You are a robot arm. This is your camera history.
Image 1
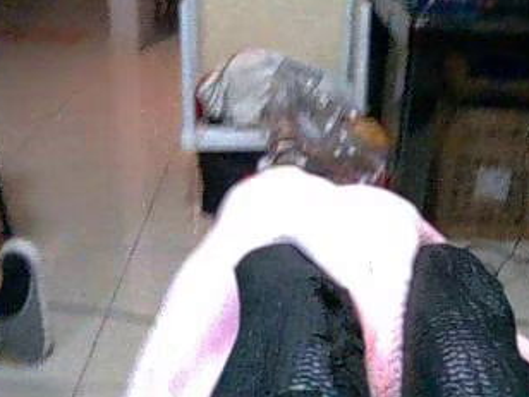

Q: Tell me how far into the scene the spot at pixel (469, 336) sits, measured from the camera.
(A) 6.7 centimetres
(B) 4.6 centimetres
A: (A) 6.7 centimetres
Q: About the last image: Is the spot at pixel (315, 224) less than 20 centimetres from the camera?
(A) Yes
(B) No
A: (A) Yes
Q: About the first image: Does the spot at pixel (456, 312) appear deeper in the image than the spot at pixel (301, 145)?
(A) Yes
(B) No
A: (B) No
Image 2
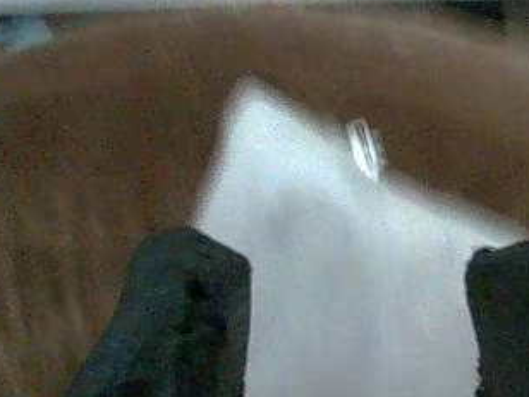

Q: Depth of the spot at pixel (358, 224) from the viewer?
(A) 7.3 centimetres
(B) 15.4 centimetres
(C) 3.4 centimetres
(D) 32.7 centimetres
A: (D) 32.7 centimetres
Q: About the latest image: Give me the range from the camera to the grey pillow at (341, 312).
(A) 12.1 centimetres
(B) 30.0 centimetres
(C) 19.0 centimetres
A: (B) 30.0 centimetres
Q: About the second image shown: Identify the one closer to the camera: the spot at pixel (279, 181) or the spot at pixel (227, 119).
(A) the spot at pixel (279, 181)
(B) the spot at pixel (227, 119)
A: (A) the spot at pixel (279, 181)
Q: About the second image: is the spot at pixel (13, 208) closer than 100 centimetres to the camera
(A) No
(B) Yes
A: (B) Yes
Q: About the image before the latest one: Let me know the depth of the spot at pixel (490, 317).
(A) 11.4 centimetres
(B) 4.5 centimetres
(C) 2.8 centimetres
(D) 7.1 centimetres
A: (D) 7.1 centimetres
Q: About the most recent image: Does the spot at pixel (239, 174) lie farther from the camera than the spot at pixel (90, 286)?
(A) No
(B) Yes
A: (A) No
